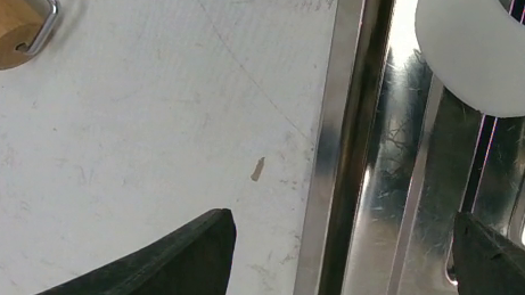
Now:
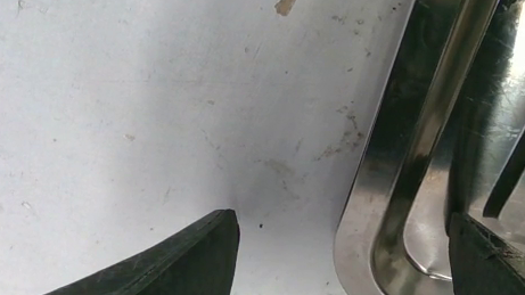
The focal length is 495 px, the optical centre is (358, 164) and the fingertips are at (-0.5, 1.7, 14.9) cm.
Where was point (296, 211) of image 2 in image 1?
out of view
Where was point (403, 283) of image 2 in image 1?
out of view
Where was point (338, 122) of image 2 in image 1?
[290, 240]
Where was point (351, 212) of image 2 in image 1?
[298, 294]
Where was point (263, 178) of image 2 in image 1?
[251, 276]
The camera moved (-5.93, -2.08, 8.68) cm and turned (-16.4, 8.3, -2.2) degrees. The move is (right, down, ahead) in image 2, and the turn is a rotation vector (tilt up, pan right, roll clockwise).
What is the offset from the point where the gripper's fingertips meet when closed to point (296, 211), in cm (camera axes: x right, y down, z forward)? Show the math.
In image 1: out of view, so can't triangulate
Depth ≈ 15.3 cm
Right of the camera = (x − centre x) × depth ÷ focal length = (296 − 358) × 15.3 ÷ 495 = -1.9 cm
Down from the camera = (y − centre y) × depth ÷ focal length = (211 − 164) × 15.3 ÷ 495 = 1.5 cm
From the fingertips = (right, down, depth) − fingertips = (-1.9, 1.5, 15.3) − (-0.5, 1.7, 14.9) = (-1.4, -0.2, 0.4) cm
Is that point where the fingertips would close? yes
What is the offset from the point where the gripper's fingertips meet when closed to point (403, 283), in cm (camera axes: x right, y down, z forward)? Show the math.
In image 1: out of view, so can't triangulate
Depth ≈ 16.0 cm
Right of the camera = (x − centre x) × depth ÷ focal length = (403 − 358) × 16.0 ÷ 495 = 1.5 cm
Down from the camera = (y − centre y) × depth ÷ focal length = (283 − 164) × 16.0 ÷ 495 = 3.8 cm
From the fingertips = (right, down, depth) − fingertips = (1.5, 3.8, 16.0) − (-0.5, 1.7, 14.9) = (2.0, 2.1, 1.1) cm
Is that point where the fingertips would close? no
